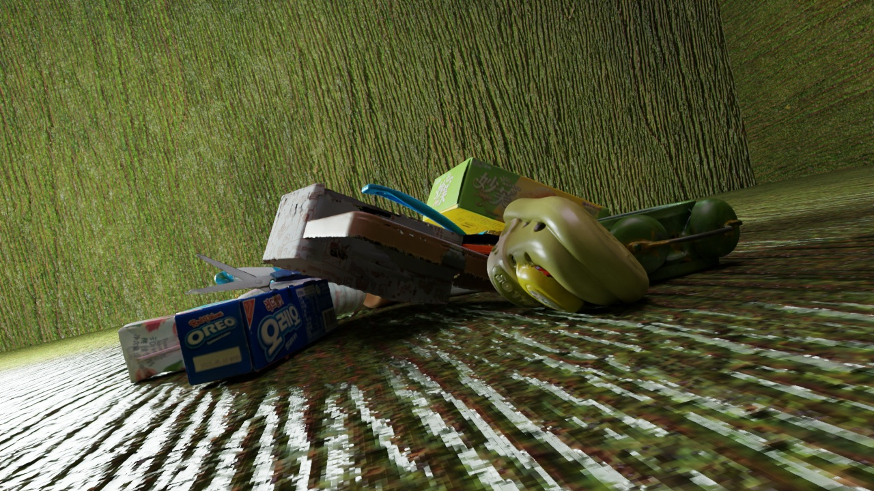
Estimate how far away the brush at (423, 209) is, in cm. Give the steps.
Opposite edges: (362, 187), (492, 245)
Actual size across the line of sight ≈ 17.9 cm
Size in the image = √((492 − 362)² + (245 − 187)²) = 142 px
Focal length ≈ 630 px
Depth = focal length × actual size ÷ size in the image = 630 × 17.9 ÷ 142 = 79.4 cm
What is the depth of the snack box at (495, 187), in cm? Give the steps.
Opposite edges: (455, 166), (597, 218)
Actual size across the line of sight ≈ 20.7 cm
Size in the image = √((597 − 455)² + (218 − 166)²) = 151 px
Depth = focal length × actual size ÷ size in the image = 630 × 20.7 ÷ 151 = 86.4 cm
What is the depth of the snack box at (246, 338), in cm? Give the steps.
Opposite edges: (181, 350), (334, 312)
Actual size across the line of sight ≈ 13.7 cm
Size in the image = √((334 − 181)² + (350 − 312)²) = 158 px
Depth = focal length × actual size ÷ size in the image = 630 × 13.7 ÷ 158 = 54.6 cm
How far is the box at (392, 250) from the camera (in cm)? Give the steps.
Opposite edges: (272, 224), (493, 290)
Actual size across the line of sight ≈ 22.3 cm
Size in the image = √((493 − 272)² + (290 − 224)²) = 231 px
Depth = focal length × actual size ÷ size in the image = 630 × 22.3 ÷ 231 = 60.8 cm
